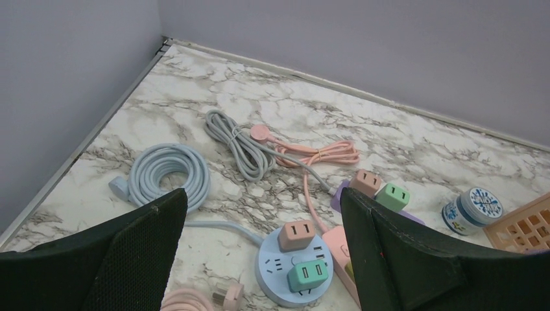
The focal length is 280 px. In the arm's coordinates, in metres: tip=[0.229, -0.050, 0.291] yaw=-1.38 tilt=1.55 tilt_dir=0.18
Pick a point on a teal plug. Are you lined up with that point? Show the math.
Teal plug: at (308, 273)
Where the gripper would land if lowered vertically: (227, 305)
Offset right in the image: about 0.089 m
Offset up in the image: about 0.024 m
Image right, in the arm's axes = (cos(yaw), sin(yaw)) = (cos(-1.38), sin(-1.38)) = (0.190, -0.982)
Image up, in the arm's axes = (-sin(yaw), cos(yaw)) = (0.982, 0.190)
Move = offset right * image right + offset up * image up = 0.089 * (0.190, -0.982) + 0.024 * (0.982, 0.190) = (0.040, -0.083) m
Goal = tip + move = (0.229, -0.050) + (0.040, -0.083) = (0.269, -0.133) m
Distance to move = sqrt(0.040^2 + (-0.083)^2) = 0.092 m
Lined up (within 0.02 m)? 0.092 >= 0.02, so no
